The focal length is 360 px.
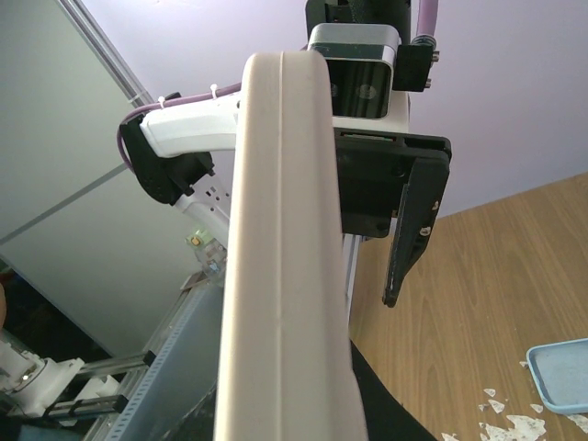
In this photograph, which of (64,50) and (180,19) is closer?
(180,19)

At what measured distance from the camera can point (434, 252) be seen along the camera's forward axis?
0.647 m

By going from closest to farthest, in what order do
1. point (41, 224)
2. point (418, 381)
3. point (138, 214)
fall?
1. point (418, 381)
2. point (138, 214)
3. point (41, 224)

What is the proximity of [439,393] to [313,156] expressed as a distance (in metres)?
0.461

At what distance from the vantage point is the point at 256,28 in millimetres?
643

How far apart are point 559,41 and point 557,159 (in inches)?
8.09

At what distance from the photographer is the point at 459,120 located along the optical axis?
658 mm

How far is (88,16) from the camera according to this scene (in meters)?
0.690

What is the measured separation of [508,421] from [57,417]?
92.9 cm

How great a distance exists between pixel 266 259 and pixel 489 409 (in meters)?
0.447

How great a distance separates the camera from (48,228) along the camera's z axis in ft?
3.593

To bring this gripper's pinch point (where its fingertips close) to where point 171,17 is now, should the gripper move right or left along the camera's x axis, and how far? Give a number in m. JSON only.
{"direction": "left", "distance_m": 0.232}

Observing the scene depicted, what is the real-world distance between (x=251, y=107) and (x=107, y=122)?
0.900m

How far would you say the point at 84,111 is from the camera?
83.4cm

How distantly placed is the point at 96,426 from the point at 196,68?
2.511 ft

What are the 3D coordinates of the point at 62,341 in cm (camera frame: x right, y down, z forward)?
(-185.8, 95.1, 283.3)

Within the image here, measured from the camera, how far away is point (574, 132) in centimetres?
62.7

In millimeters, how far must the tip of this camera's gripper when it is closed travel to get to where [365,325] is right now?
527

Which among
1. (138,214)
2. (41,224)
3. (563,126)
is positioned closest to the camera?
(563,126)

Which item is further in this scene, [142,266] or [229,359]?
[142,266]

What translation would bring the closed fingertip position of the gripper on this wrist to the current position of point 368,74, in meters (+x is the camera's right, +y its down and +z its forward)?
(0.034, -0.101, 0.070)

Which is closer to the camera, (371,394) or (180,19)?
(371,394)

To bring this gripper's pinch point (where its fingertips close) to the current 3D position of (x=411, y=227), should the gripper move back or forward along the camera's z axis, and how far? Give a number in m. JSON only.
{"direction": "forward", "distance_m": 0.085}

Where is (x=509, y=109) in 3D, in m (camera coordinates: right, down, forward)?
(0.378, -0.198, 0.629)

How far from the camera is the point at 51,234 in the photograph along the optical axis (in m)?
1.108

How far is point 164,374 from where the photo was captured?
2.522 ft

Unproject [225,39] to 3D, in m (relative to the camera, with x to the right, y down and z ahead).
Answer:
(-0.130, -0.340, 0.666)
